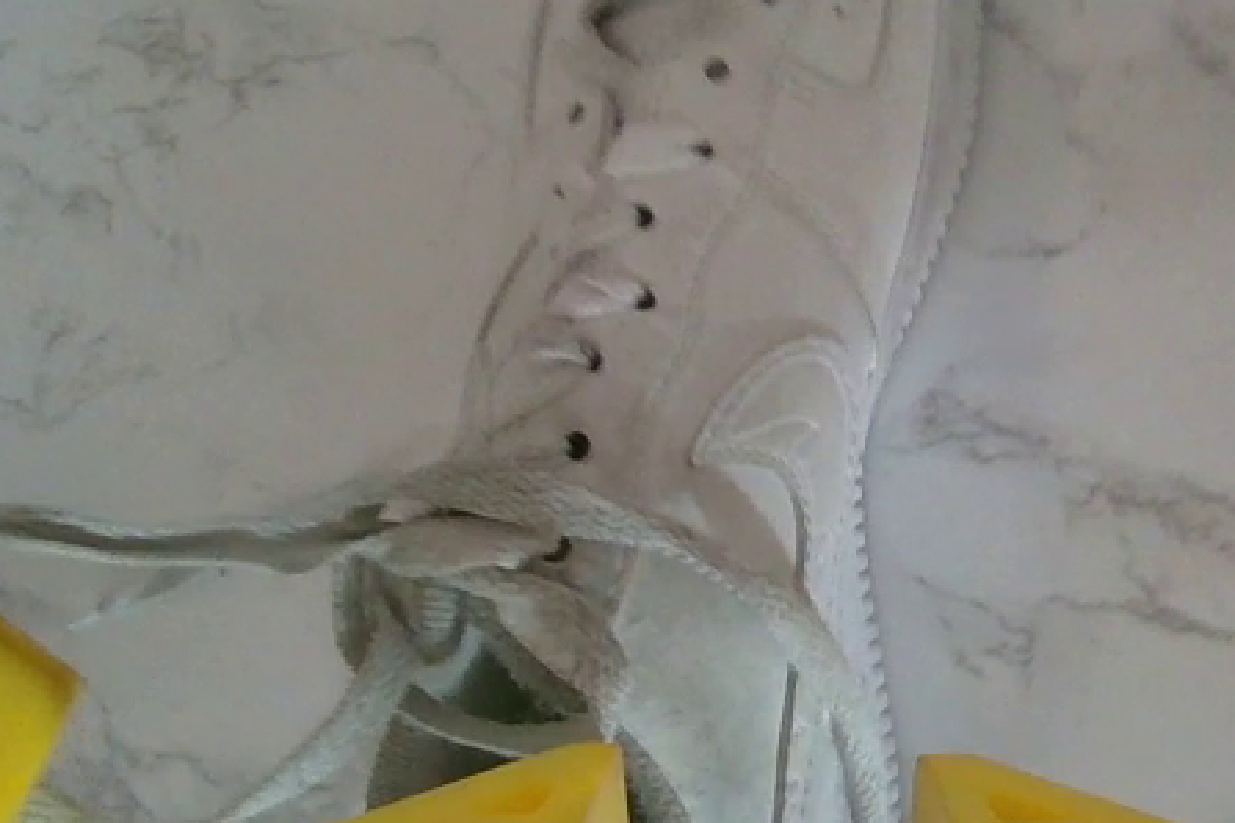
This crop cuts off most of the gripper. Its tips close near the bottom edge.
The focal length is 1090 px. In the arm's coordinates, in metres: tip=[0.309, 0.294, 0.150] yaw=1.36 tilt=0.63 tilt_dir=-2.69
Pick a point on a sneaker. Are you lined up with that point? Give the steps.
Sneaker: pixel (628, 564)
Where the gripper would land if it went straight down: (1054, 602)
Error right in the image ≈ -0.040 m
Error up in the image ≈ 0.014 m
Image right, in the arm's axes = (cos(yaw), sin(yaw)) = (cos(1.36), sin(1.36)) = (0.209, 0.978)
Image up, in the arm's axes = (-sin(yaw), cos(yaw)) = (-0.978, 0.209)
Move = error right × image right + error up × image up = -0.040 × (0.209, 0.978) + 0.014 × (-0.978, 0.209) = (-0.022, -0.036) m
New position = tip + move = (0.309, 0.294) + (-0.022, -0.036) = (0.287, 0.258) m
Length of the move = √((-0.022)² + (-0.036)²) = 0.042 m
Lined up (within 0.02 m)? 0.042 ≥ 0.02, so no
